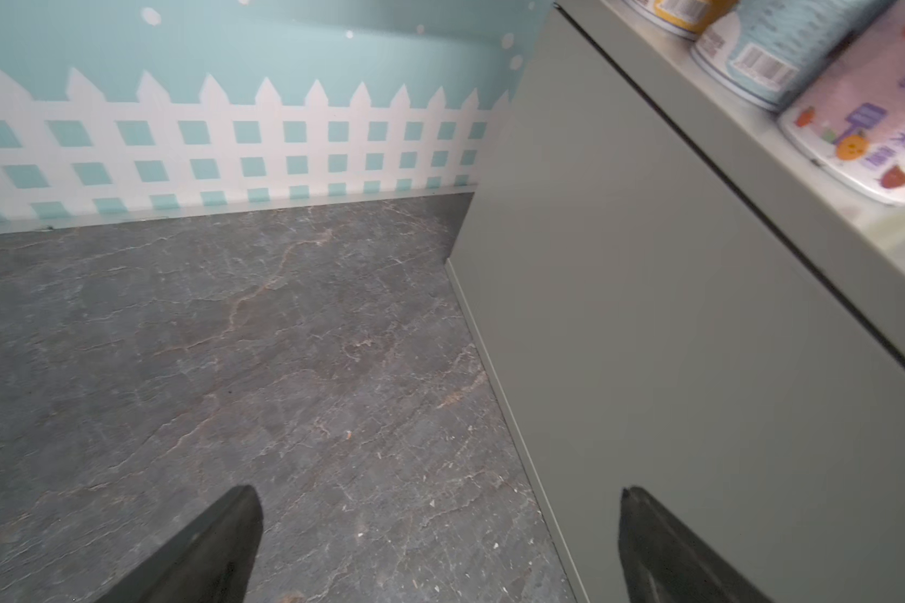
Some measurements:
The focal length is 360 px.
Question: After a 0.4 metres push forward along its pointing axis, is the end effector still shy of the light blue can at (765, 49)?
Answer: no

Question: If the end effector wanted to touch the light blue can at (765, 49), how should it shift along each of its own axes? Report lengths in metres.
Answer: Shift 0.186 metres to the right, 0.115 metres up and 0.175 metres forward.

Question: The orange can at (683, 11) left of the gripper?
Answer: no

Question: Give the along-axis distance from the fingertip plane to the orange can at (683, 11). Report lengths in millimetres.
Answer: 237 millimetres forward.

